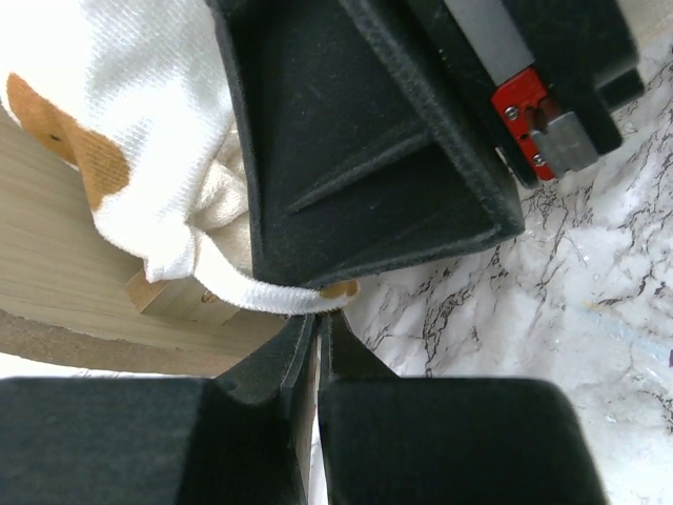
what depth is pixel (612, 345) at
In camera coordinates, pixel (612, 345) has a depth of 18.8 centimeters.
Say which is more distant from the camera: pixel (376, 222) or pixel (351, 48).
Comparing pixel (376, 222) with pixel (351, 48), the object at greater depth is pixel (376, 222).
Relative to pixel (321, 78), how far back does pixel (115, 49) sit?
Subtracting the depth of pixel (321, 78) from that of pixel (115, 49) gives 2.0 centimeters.
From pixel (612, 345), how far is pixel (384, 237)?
A straight line from pixel (612, 345) to pixel (384, 237) would be 15.4 centimeters long.
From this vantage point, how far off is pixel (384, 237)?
The distance from the camera to pixel (384, 237) comes out to 9.7 centimeters.
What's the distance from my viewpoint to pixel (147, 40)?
The distance between the lens and pixel (147, 40) is 10.1 centimeters.
